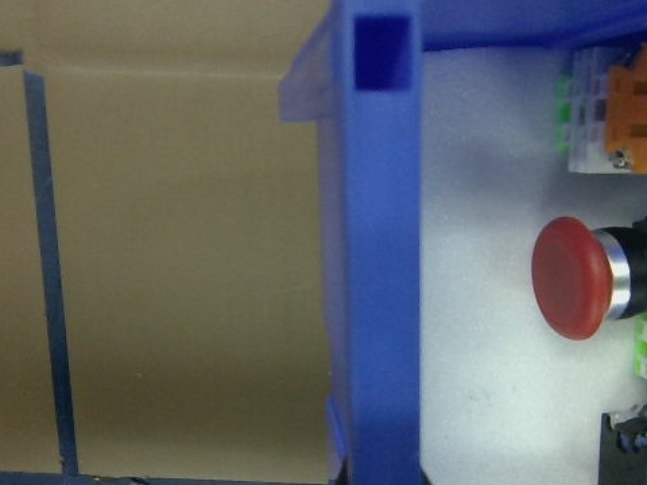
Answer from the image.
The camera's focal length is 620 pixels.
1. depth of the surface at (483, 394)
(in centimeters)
27.9cm.
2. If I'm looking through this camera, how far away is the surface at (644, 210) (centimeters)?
26.7cm.
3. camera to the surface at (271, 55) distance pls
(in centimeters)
31.3cm.
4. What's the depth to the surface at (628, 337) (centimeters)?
27.4cm.
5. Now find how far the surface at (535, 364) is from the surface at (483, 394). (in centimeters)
2.7cm.
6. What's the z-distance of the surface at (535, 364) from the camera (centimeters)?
27.7cm.
